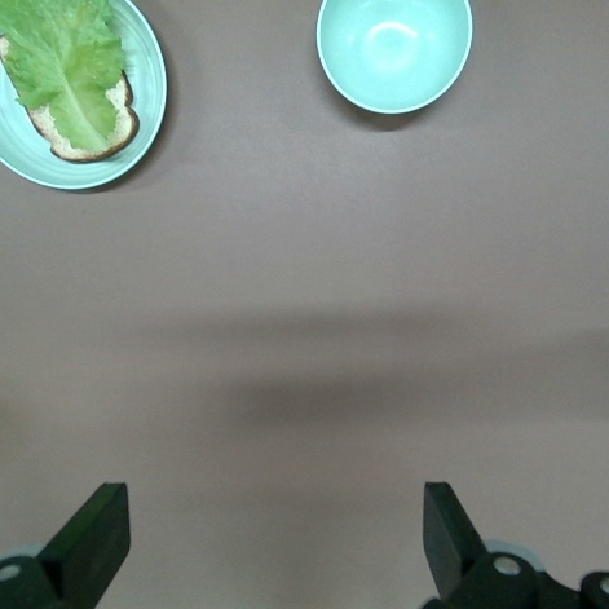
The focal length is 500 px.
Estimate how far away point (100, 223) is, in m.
0.52
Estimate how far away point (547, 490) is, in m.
0.57
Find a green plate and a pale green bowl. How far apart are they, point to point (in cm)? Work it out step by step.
Green plate: at (1, 123), depth: about 49.3 cm
Pale green bowl: at (392, 45), depth: about 47.4 cm
Difference in the image plane: about 39.0 cm
Depth difference = 49.3 - 47.4 = 1.9 cm
Straight-line distance = sqrt(difference in the image plane^2 + depth difference^2) = sqrt(39.0^2 + 1.9^2) = 39.0 cm
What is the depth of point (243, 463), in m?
0.57
